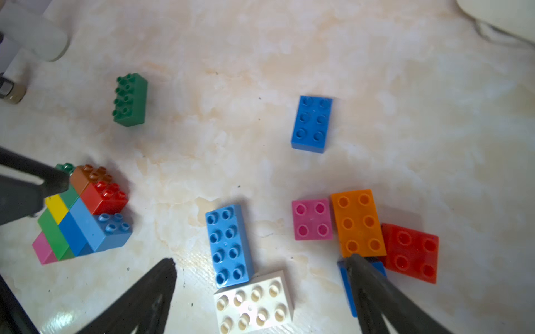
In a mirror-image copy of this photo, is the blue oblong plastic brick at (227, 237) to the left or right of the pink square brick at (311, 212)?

Right

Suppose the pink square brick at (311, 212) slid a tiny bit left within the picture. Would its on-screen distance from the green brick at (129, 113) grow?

No

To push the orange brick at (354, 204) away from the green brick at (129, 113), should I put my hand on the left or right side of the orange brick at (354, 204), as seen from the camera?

Left

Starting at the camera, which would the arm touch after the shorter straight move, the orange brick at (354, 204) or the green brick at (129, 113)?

The orange brick

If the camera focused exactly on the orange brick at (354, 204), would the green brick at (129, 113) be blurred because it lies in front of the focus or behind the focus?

Behind the focus

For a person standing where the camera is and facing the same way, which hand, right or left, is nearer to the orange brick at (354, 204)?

Right

